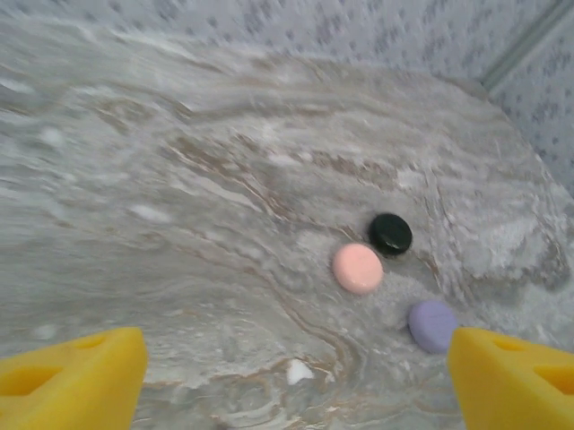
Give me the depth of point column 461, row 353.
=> 8.4cm
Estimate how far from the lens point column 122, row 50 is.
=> 39.7cm
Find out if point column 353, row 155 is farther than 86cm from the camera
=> no
